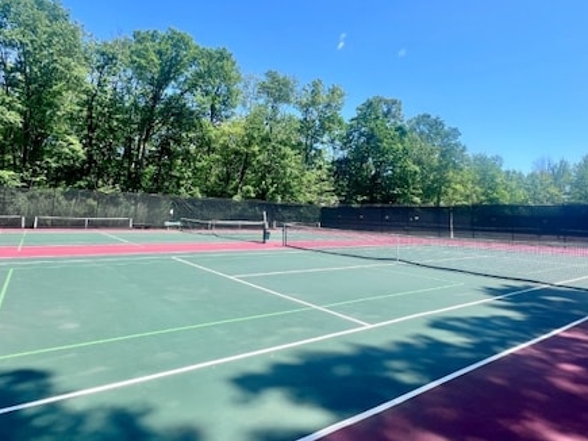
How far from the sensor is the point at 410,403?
396 cm

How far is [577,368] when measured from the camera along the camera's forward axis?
17.0ft

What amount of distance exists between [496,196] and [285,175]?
128 ft

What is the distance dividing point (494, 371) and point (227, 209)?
88.8 ft

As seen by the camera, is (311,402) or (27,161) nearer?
(311,402)

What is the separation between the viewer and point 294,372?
450 centimetres

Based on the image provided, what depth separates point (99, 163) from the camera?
33.0m

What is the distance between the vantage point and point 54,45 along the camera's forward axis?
27.1 meters

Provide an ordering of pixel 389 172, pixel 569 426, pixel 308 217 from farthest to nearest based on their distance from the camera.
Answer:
pixel 389 172, pixel 308 217, pixel 569 426

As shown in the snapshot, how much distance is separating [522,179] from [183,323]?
295ft

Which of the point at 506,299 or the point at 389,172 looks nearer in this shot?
the point at 506,299

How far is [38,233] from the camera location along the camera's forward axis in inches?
821

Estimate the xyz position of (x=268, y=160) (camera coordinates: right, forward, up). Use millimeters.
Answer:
(-2789, 39251, 6435)

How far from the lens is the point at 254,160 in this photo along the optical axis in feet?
126

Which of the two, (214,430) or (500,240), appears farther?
(500,240)

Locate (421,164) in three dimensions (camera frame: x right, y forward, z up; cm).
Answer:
(1631, 5025, 756)

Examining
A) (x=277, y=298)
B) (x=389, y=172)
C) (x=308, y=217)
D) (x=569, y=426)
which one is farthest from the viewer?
(x=389, y=172)

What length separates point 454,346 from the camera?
5.69 meters

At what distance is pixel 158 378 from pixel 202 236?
19785mm

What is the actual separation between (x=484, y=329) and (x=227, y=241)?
15541 millimetres

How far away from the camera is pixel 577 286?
1098 centimetres

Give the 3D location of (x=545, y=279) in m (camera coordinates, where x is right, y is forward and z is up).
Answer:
(7.34, 12.02, -1.64)

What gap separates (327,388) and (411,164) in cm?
4709
